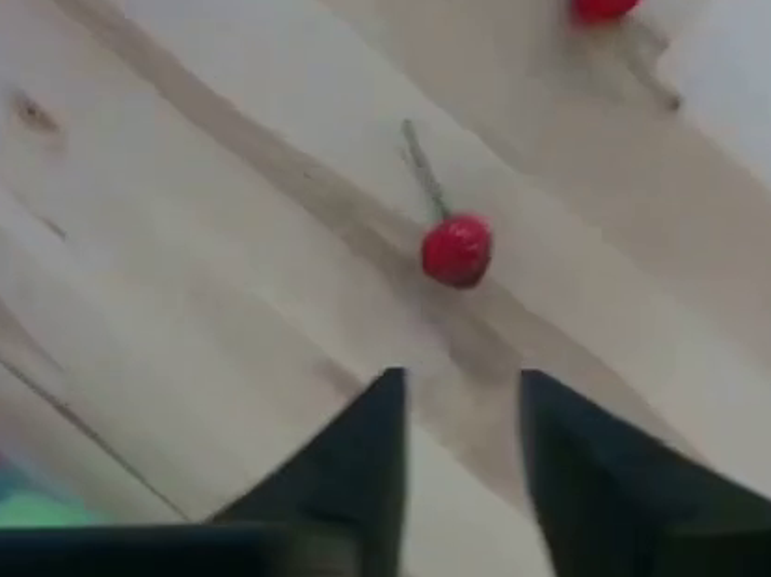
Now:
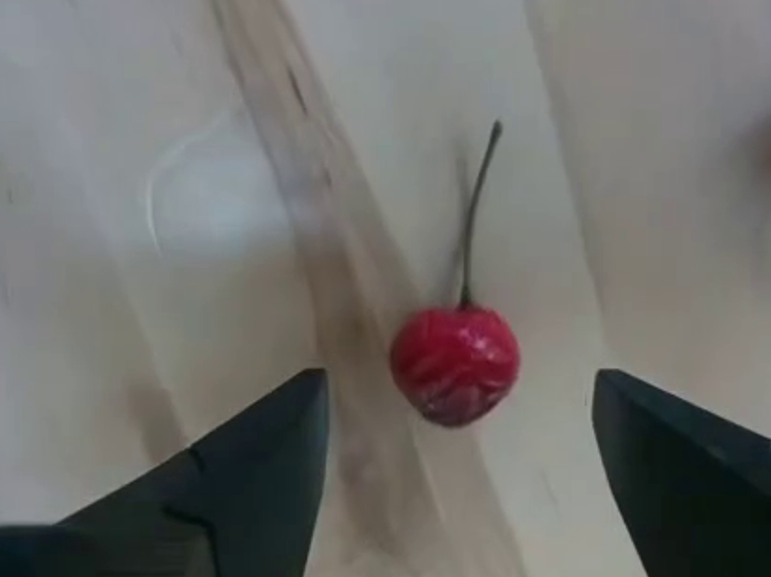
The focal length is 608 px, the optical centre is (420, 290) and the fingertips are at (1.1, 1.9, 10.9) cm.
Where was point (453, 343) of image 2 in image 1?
[451, 242]
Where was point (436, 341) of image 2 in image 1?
[442, 245]
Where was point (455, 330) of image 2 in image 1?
[445, 233]
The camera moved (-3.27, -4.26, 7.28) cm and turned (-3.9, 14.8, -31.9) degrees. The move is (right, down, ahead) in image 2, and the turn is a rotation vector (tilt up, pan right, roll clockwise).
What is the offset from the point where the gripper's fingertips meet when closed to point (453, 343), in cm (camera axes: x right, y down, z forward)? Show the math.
Match in image 1: (451, 242)
Lens distortion: small
Without the rotation = (451, 242) rotated by (3.9, -14.8, 31.9) degrees = (333, 182)
Parallax in y = 182 - 343 = -161 px
Pixels from centre = 182 - 290 = -108 px
Depth = (focal length × move down - pixels from centre × move ahead) / parallax = (608 × (-4.26) - (-108) × 7.28) / (-161) = (-2590.08 - (-786.24)) / (-161) = -1803.84 / (-161) = 11.2 cm
Right of the camera = (x - centre x) × depth / focal length = (453 - 420) × 11.2 / 608 = 0.6 cm
Down from the camera = (y - centre y) × depth / focal length = (343 - 290) × 11.2 / 608 = 1.0 cm
From the fingertips = (right, down, depth) - fingertips = (0.6, 1.0, 11.2) - (1.1, 1.9, 10.9) = (-0.5, -0.9, 0.3) cm
Between the fingers? maybe
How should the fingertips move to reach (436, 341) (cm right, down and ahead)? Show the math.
Match in image 1: (442, 245)
Lens distortion: small
Without the rotation = (442, 245) rotated by (3.9, -14.8, 31.9) degrees = (323, 179)
Parallax in y = 179 - 341 = -162 px
Pixels from centre = 179 - 290 = -111 px
Depth = (focal length × move down - pixels from centre × move ahead) / parallax = (608 × (-4.26) - (-111) × 7.28) / (-162) = (-2590.08 - (-808.08)) / (-162) = -1782 / (-162) = 11.0 cm
Right of the camera = (x - centre x) × depth / focal length = (436 - 420) × 11.0 / 608 = 0.3 cm
Down from the camera = (y - centre y) × depth / focal length = (341 - 290) × 11.0 / 608 = 0.9 cm
From the fingertips = (right, down, depth) - fingertips = (0.3, 0.9, 11.0) - (1.1, 1.9, 10.9) = (-0.8, -1.0, 0.1) cm
Between the fingers? yes
